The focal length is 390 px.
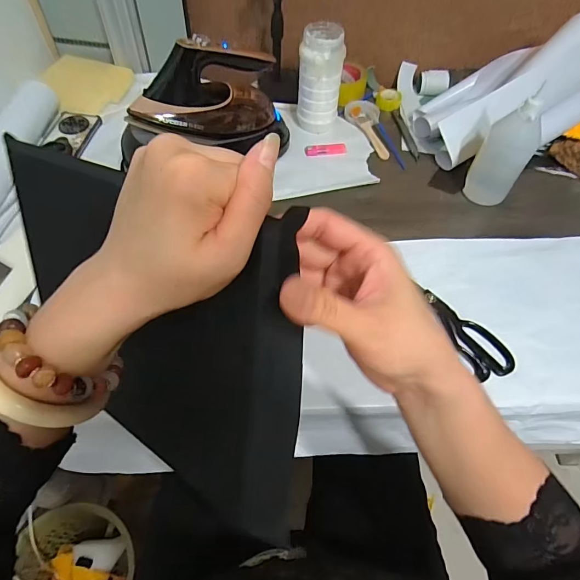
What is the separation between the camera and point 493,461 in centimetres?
26.6

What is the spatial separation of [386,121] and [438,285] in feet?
1.38

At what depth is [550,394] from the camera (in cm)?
50.3

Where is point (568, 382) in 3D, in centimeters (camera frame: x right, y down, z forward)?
(36.6, 12.2, 51.5)

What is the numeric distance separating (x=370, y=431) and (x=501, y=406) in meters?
0.17

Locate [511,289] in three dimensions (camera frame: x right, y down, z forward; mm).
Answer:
(325, -1, 576)

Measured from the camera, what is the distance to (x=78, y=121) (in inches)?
29.29

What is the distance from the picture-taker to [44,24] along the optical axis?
808 mm

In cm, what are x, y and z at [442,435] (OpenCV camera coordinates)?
(10.2, 9.7, 26.1)

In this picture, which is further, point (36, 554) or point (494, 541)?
point (36, 554)

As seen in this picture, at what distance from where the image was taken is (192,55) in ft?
1.84

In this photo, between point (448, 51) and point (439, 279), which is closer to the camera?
point (439, 279)

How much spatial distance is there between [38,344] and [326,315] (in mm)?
155

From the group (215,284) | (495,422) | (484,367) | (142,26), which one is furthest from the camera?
(142,26)

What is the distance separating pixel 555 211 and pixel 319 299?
2.271ft

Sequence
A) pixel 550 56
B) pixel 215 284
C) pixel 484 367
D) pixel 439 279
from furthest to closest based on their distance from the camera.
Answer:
1. pixel 550 56
2. pixel 439 279
3. pixel 484 367
4. pixel 215 284

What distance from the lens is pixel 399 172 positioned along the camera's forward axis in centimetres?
71.7

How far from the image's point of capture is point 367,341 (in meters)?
0.21

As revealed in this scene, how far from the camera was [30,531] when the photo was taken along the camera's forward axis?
78.1 cm

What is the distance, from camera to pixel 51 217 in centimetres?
39.2

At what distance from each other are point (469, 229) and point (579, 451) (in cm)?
80.5

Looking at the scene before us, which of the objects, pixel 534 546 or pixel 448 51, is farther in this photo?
pixel 448 51

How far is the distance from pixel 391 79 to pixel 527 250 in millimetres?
499
